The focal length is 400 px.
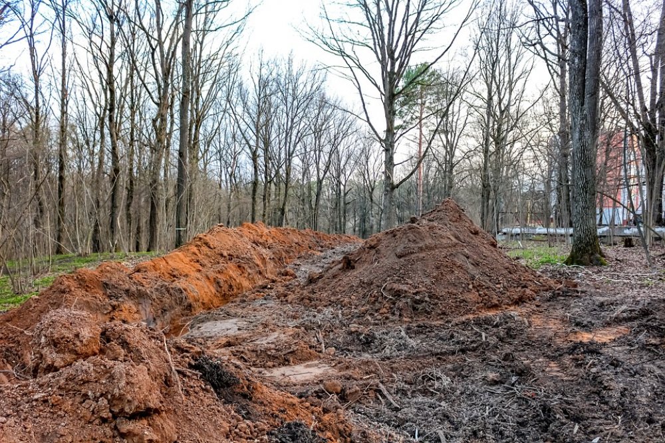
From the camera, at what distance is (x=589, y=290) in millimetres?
6531

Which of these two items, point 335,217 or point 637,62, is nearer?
point 637,62

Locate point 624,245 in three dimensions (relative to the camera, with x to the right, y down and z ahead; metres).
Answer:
(9.96, 0.82, 13.80)

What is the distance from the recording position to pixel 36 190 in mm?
6824

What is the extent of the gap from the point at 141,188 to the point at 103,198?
2302mm

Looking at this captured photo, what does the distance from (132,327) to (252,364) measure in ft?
5.39

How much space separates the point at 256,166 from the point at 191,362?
74.5ft

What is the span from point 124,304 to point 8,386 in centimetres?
369

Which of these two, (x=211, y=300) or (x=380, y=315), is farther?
(x=211, y=300)

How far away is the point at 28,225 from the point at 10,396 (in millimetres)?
6944

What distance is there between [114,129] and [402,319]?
1417 centimetres

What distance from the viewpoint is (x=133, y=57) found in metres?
13.9

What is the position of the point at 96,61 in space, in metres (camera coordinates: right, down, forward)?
(-9.56, -6.48, 16.34)

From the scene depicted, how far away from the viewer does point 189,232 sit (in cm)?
1438

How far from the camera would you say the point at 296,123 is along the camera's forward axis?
29109 millimetres

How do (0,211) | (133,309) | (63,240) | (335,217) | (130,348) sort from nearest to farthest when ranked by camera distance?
(130,348) → (133,309) → (0,211) → (63,240) → (335,217)

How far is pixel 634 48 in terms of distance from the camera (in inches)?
329

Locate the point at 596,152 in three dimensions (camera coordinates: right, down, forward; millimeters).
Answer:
(6622, -1737, 10148)

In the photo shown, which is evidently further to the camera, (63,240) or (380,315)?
(63,240)

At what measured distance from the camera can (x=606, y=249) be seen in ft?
41.9

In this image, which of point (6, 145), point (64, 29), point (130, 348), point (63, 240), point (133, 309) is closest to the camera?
point (130, 348)

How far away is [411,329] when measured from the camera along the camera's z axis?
209 inches

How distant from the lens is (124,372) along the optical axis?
233 cm
